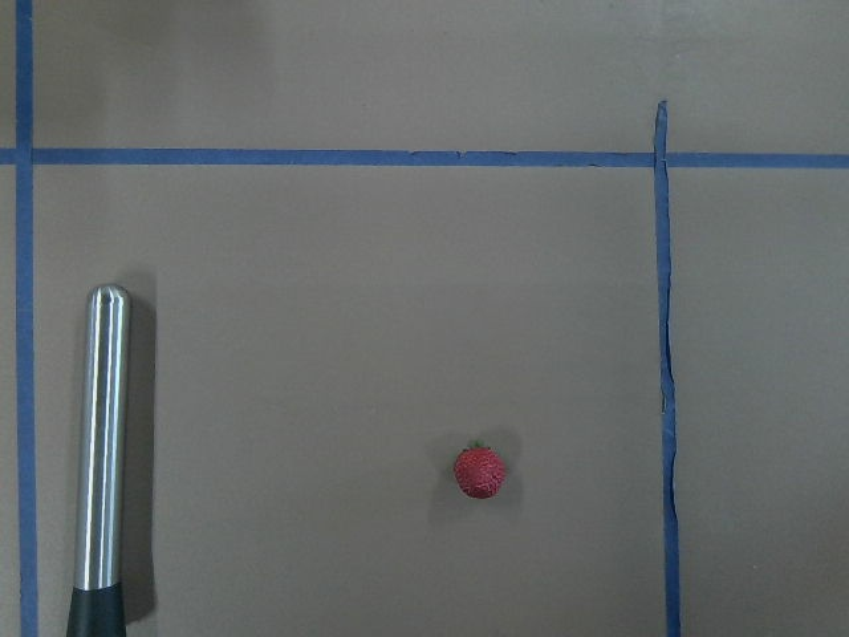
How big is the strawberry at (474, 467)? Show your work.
Physical span ≈ 3.0 cm
Endpoints: (460, 453), (497, 490)
Apparent span = √((497 - 460)² + (490 - 453)²) = 52 px
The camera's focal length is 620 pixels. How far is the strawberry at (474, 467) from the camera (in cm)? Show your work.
Depth = focal length × physical span / apparent span = 620 × 3.0 / 52 = 35.8 cm
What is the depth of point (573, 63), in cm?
40.4
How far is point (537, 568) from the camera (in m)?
0.40
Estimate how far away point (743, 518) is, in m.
0.41
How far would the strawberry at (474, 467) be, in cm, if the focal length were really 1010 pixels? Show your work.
Depth = focal length × physical span / apparent span = 1010 × 3.0 / 52 = 58.3 cm
